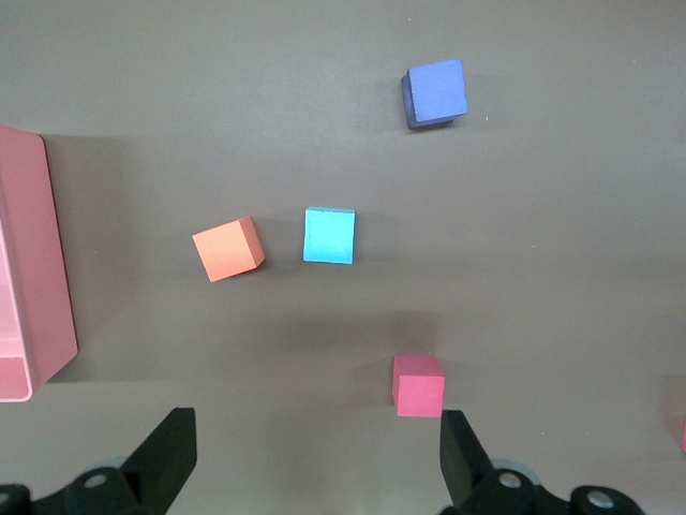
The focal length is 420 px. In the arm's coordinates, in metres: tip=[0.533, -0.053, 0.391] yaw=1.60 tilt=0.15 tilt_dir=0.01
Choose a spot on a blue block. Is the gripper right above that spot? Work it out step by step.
Blue block: pixel (329, 227)
Going straight down, the gripper lands at: (338, 247)
Offset right in the image ≈ -0.009 m
Offset up in the image ≈ 0.023 m
Image right, in the arm's axes = (cos(yaw), sin(yaw)) = (cos(1.60), sin(1.60)) = (-0.029, 1.000)
Image up, in the arm's axes = (-sin(yaw), cos(yaw)) = (-1.000, -0.029)
Move = offset right * image right + offset up * image up = -0.009 * (-0.029, 1.000) + 0.023 * (-1.000, -0.029) = (-0.023, -0.010) m
Goal = tip + move = (0.533, -0.053) + (-0.023, -0.010) = (0.510, -0.063) m
Distance to move = sqrt((-0.023)^2 + (-0.010)^2) = 0.025 m
Lined up (within 0.02 m)? 0.025 >= 0.02, so no
